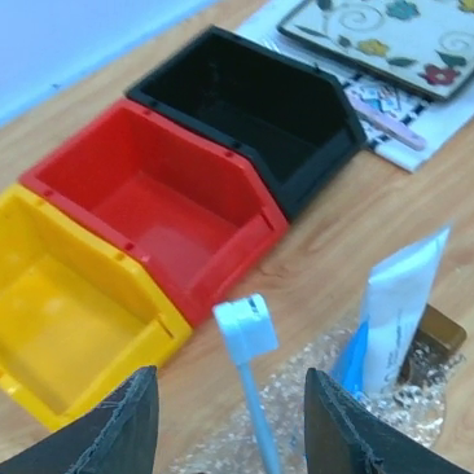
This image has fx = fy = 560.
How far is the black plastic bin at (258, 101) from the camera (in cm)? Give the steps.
True size ~ 18.2 cm
Edge pixels: (182, 49), (338, 169)
Size in pixels = sqrt((338 - 182)**2 + (169 - 49)**2) = 197 px
Distance = focal length * true size / size in pixels = 560 * 18.2 / 197 = 51.7 cm
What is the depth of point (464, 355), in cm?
42.2
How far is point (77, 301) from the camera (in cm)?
47.0
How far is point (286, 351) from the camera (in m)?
0.434
